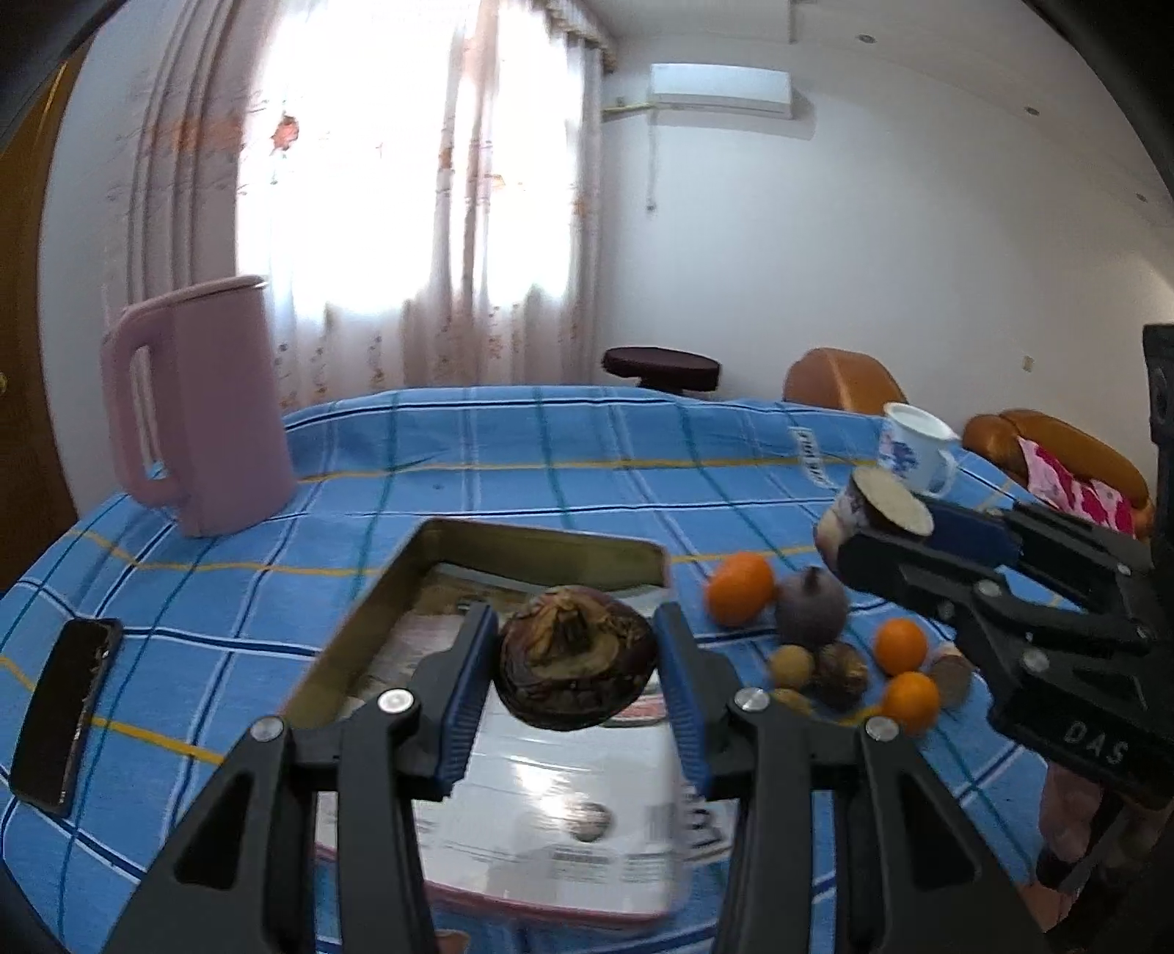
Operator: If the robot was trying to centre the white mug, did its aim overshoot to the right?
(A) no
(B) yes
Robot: A
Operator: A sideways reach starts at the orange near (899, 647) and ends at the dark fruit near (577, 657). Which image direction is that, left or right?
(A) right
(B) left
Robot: B
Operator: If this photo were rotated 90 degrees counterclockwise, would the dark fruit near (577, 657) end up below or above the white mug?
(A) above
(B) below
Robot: B
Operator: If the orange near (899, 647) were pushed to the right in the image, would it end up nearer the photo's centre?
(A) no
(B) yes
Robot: A
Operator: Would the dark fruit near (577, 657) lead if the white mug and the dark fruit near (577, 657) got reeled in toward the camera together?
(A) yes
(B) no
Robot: A
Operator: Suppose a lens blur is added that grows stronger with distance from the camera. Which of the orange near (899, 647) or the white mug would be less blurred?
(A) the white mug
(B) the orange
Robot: B
